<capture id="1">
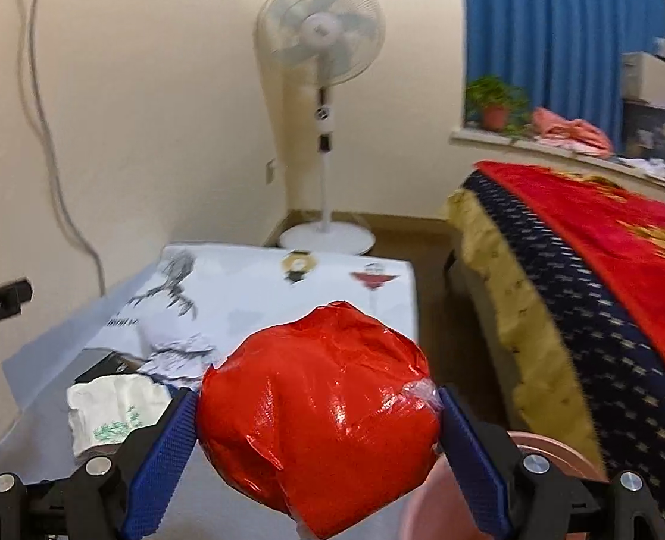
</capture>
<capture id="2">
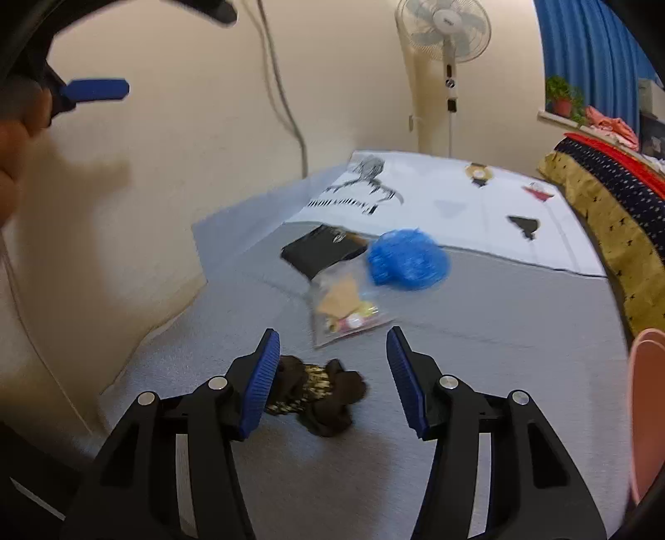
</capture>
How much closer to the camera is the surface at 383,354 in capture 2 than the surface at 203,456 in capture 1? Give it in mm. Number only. 123
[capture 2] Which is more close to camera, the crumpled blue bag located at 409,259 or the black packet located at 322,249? crumpled blue bag
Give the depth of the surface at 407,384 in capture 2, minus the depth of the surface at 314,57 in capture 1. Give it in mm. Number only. -1073
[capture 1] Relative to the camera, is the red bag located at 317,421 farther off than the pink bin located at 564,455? Nope
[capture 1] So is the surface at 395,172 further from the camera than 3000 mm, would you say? Nope
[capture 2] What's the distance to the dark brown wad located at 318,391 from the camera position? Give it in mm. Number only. 143
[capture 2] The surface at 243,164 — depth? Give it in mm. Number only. 291
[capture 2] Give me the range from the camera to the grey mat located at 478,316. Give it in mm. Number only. 199
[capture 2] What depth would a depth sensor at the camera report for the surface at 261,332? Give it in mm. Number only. 219
